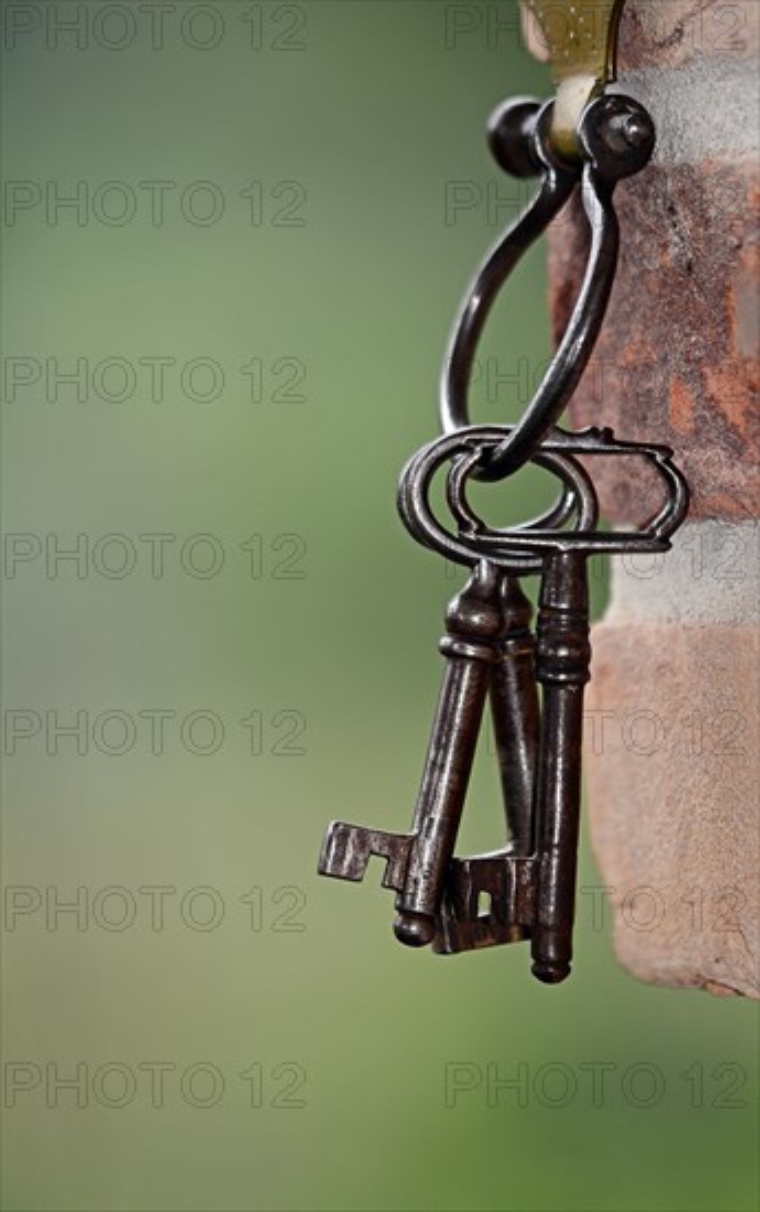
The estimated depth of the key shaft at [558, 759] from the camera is 18.9 inches.
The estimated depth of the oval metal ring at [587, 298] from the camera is 18.4 inches.
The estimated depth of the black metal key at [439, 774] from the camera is 19.0 inches.
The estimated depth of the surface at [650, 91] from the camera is 19.0 inches.
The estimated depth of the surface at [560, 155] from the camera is 19.2 inches.
